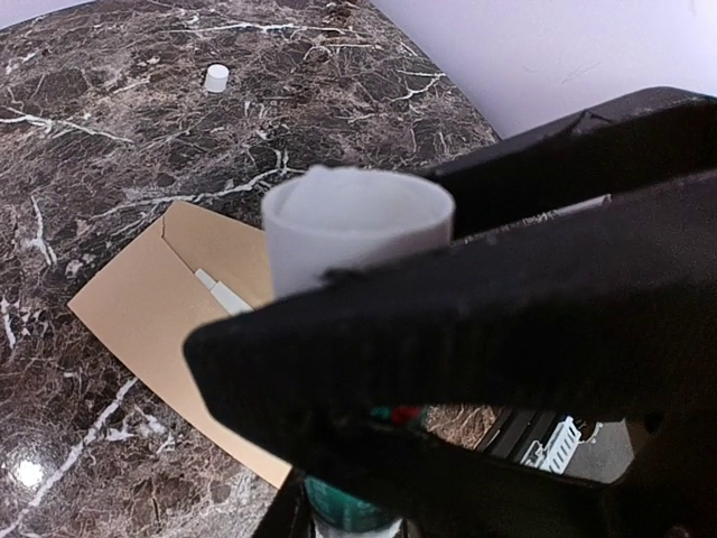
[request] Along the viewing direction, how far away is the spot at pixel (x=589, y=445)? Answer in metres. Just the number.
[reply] 0.399
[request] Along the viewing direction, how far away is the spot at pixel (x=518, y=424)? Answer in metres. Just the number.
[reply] 0.365
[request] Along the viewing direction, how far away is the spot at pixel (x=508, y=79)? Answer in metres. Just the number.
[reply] 0.578
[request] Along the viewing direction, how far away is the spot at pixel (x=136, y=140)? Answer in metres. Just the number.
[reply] 0.308
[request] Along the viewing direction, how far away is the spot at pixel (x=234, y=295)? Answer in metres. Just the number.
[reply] 0.290
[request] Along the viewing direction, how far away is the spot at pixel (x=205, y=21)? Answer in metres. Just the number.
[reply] 0.408
